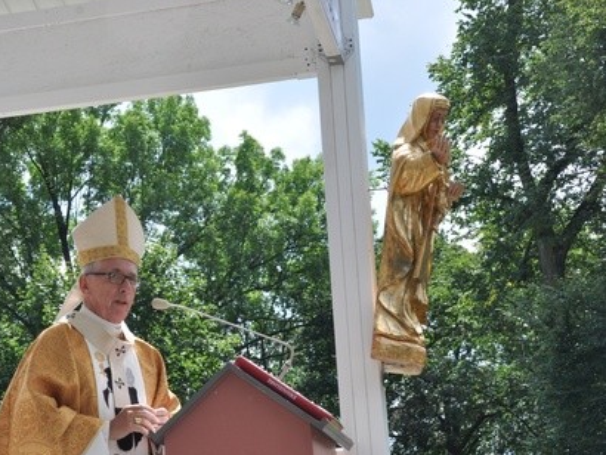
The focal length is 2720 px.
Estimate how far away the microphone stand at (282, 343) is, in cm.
746.1
